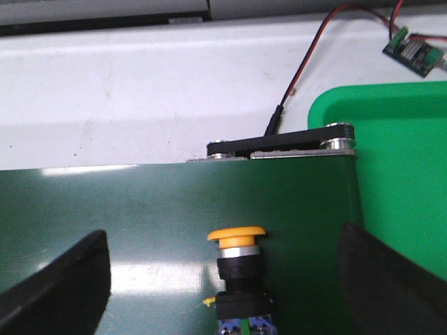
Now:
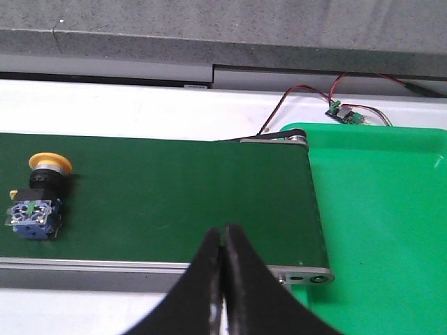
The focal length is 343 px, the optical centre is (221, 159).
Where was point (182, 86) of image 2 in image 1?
[167, 23]
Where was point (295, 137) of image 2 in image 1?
[337, 141]
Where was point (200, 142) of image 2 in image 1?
[191, 163]
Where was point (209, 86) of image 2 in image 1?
[205, 17]
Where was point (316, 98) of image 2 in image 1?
[369, 21]
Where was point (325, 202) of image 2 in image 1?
[379, 213]
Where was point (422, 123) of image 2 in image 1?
out of view
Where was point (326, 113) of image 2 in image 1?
[384, 50]
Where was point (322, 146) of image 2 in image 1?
[376, 117]
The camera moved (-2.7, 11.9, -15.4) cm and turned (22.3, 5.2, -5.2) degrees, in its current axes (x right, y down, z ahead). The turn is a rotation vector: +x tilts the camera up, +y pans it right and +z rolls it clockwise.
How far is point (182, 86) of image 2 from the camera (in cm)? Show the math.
In image 1: (167, 23)
Lens distortion: small
With the camera's turn undone = (167, 23) rotated by (-22.3, -5.2, 5.2) degrees = (145, 157)
Disparity in y = 157 − 86 = 71 px
Pixels from centre = 157 − 159 = -2 px
Depth = (focal length × move down − pixels from centre × move ahead) ÷ disparity = (343 × 11.9 − (-2) × (-15.4)) ÷ 71 = (4081.7 − 30.8) ÷ 71 = 4050.9 ÷ 71 = 57.1 cm
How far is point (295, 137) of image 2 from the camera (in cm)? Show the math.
In image 1: (337, 141)
Lens distortion: small
With the camera's turn undone = (337, 141) rotated by (-22.3, -5.2, 5.2) degrees = (304, 288)
Disparity in y = 288 − 137 = 151 px
Pixels from centre = 288 − 159 = 129 px
Depth = (focal length × move down − pixels from centre × move ahead) ÷ disparity = (343 × 11.9 − 129 × (-15.4)) ÷ 151 = (4081.7 − (-1986.6)) ÷ 151 = 6068.3 ÷ 151 = 40.2 cm
